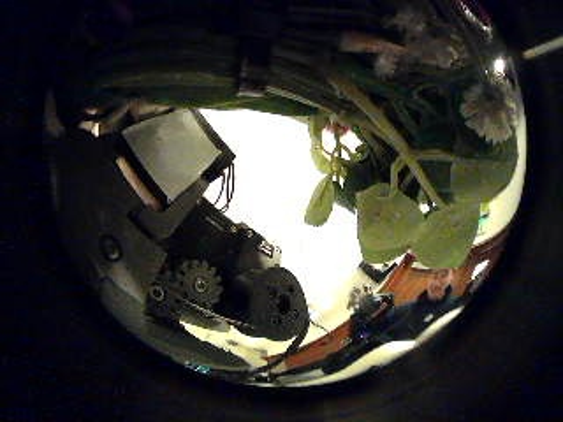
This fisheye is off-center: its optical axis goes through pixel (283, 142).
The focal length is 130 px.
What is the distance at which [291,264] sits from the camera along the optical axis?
94.3 centimetres
